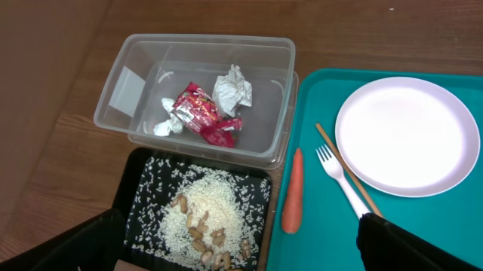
1. Which direction in the camera image, left or right, would you advise sending the gripper so it ends up farther from the red wrapper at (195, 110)?
[1] right
[2] left
1
2. Which direction, right or left, in the image should the red wrapper be carried to place it onto the carrot?
[1] right
[2] left
1
3. If the hand sits mid-frame, which side of it, right or left, has less room to spare because of the teal tray at (441, 217)?
[1] right
[2] left
1
